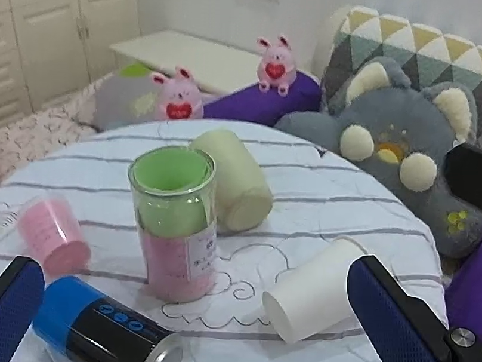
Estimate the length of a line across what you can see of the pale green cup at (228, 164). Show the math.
Real span ≈ 12.1 cm
Edge pixels: (216, 129), (252, 229)
Span in pixels = √((252 − 216)² + (229 − 129)²) = 106 px
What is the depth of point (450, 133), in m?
0.729
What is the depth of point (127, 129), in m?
0.582
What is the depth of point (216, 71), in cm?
144.8
